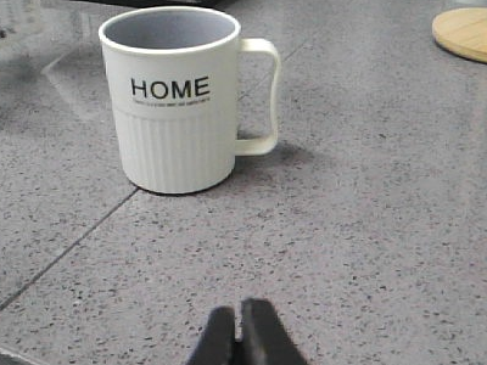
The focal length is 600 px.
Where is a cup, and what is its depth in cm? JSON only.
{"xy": [177, 101], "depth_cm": 33.9}
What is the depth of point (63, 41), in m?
0.604
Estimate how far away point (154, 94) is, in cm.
33.7
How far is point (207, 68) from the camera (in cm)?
33.3
